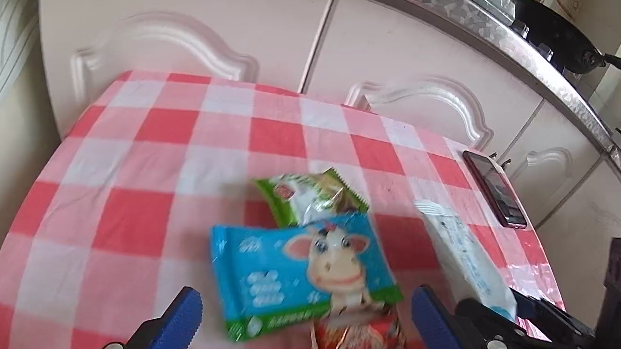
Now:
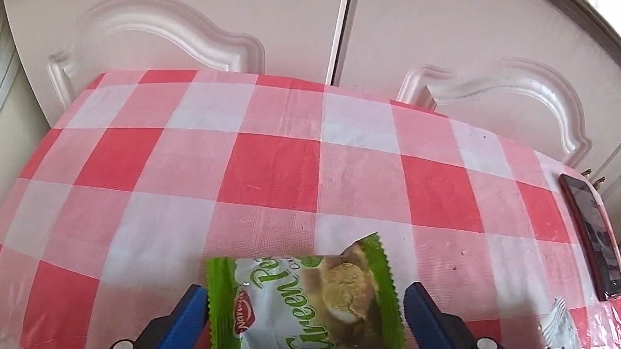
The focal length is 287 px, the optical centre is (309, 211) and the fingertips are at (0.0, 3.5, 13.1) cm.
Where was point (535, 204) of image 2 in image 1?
[442, 165]
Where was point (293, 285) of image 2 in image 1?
[306, 179]
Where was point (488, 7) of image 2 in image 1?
[409, 42]
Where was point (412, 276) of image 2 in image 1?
[365, 190]
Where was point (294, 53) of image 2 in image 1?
[279, 70]
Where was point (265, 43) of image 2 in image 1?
[261, 62]
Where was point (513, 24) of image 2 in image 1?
[425, 52]
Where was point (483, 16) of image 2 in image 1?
[404, 48]
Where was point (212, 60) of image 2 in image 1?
[221, 71]
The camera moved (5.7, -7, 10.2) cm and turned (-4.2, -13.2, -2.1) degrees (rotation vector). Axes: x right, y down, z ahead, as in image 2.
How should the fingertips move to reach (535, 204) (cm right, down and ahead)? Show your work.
Match in image 1: (442, 165)
Lens distortion: too large to triangulate
Depth ~ 18.7 cm
Right of the camera ~ 19.2 cm
Down from the camera ~ -0.6 cm
From the fingertips = (right, down, depth) - fingertips = (19.2, -0.6, 18.7) - (0.0, 3.5, 13.1) = (19.2, -4.1, 5.6) cm
Between the fingers? no
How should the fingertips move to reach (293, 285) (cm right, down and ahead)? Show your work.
Match in image 1: (306, 179)
Lens distortion: small
Without the rotation = (306, 179) rotated by (4.2, 13.2, 2.1) degrees = (375, 157)
Disparity in y = 157 - 285 = -128 px
Pixels from centre = 157 - 211 = -54 px
Depth = (focal length * move down - pixels from centre * move ahead) / disparity = (287 * (-7) - (-54) * 10.2) / (-128) = (-2009 - (-550.8)) / (-128) = -1458.2 / (-128) = 11.4 cm
Right of the camera = (x - centre x) * depth / focal length = (293 - 309) * 11.4 / 287 = -0.6 cm
Down from the camera = (y - centre y) * depth / focal length = (285 - 211) * 11.4 / 287 = 2.9 cm
From the fingertips = (right, down, depth) - fingertips = (-0.6, 2.9, 11.4) - (0.0, 3.5, 13.1) = (-0.6, -0.6, -1.7) cm
Between the fingers? yes
